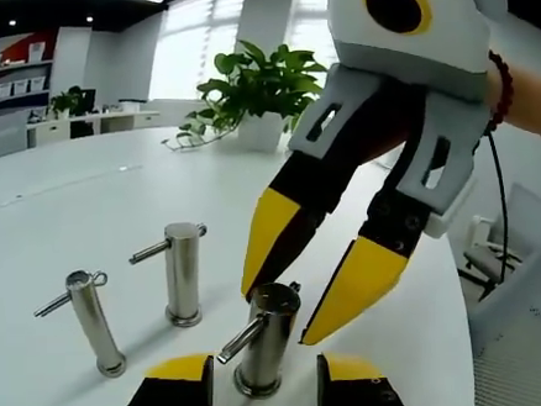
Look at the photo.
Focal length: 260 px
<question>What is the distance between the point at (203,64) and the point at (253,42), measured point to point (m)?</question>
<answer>Roughly 0.901 meters.</answer>
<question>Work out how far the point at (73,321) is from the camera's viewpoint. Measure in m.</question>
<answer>It's 0.124 meters away.</answer>
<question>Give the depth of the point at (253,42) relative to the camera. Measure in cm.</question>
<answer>It's roughly 258.4 centimeters from the lens.</answer>
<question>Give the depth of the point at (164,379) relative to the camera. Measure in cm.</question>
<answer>It's 7.2 centimeters away.</answer>
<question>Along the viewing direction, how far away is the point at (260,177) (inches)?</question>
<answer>I'd estimate 20.2 inches.</answer>
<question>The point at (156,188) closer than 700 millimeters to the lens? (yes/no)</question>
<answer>yes</answer>
